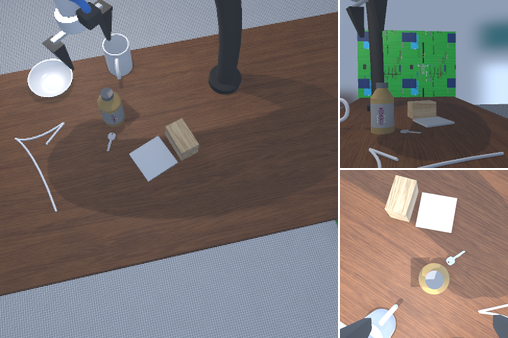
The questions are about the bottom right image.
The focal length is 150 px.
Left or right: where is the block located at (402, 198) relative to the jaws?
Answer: left
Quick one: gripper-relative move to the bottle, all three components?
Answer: 0.4 cm to the right, 0.6 cm up, 12.0 cm forward
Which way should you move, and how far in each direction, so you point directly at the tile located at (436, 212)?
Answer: 1.4 cm to the right, 14.1 cm up
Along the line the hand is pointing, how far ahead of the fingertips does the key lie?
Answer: roughly 24.4 cm
